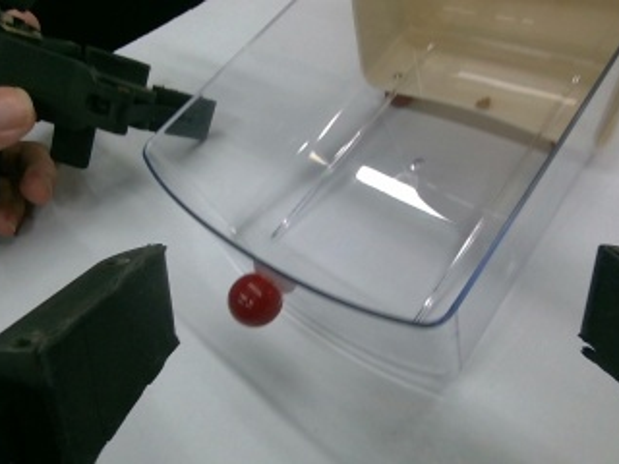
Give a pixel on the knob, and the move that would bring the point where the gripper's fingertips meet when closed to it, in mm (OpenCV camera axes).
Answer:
(254, 298), offset (-34, 14, 20)

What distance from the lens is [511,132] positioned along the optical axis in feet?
0.665

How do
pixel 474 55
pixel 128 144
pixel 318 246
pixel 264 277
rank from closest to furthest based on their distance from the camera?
pixel 264 277
pixel 318 246
pixel 474 55
pixel 128 144

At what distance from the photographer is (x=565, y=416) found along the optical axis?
12.2 cm

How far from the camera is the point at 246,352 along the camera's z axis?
0.162 meters

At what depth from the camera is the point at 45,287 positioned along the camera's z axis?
20.9 centimetres

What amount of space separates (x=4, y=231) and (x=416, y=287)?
0.211m

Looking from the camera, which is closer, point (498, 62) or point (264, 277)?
point (264, 277)

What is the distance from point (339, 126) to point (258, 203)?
67 millimetres

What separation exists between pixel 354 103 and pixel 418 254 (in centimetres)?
11.7

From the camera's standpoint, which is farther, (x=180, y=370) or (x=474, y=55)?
(x=474, y=55)

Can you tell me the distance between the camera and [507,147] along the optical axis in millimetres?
198

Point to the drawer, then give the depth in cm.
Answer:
(385, 223), 18.6 cm

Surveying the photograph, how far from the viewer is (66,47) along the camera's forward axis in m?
0.247

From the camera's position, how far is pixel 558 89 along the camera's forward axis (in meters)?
0.210

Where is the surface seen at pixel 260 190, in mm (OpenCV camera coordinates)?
(-25, -21, 219)

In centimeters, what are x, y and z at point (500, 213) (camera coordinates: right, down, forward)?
(8.2, -0.8, 17.5)

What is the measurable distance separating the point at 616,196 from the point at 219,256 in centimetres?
17.5

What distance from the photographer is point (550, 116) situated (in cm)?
20.0
